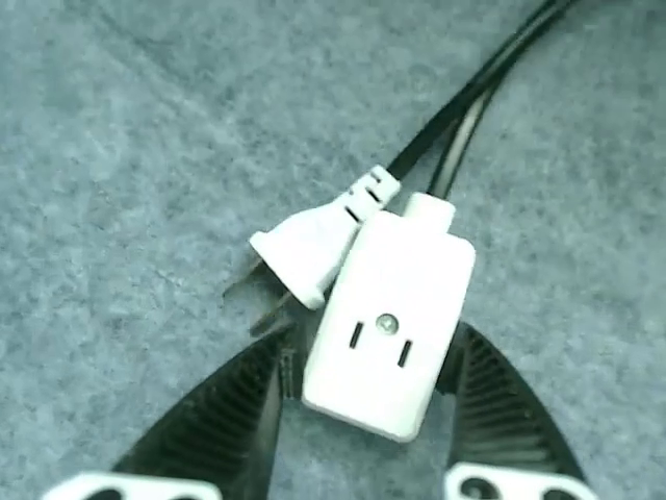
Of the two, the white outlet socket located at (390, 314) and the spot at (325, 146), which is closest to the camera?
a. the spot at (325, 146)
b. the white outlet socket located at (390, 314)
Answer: b
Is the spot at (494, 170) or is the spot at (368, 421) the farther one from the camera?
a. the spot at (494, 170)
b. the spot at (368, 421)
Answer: a
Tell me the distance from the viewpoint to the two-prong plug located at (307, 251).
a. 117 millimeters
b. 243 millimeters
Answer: a
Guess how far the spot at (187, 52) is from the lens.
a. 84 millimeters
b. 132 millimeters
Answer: b
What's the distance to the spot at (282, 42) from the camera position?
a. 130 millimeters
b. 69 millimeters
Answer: a
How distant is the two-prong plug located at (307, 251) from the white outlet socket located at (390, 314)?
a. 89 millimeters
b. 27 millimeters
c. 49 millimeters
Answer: b
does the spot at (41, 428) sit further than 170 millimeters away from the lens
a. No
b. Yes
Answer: a
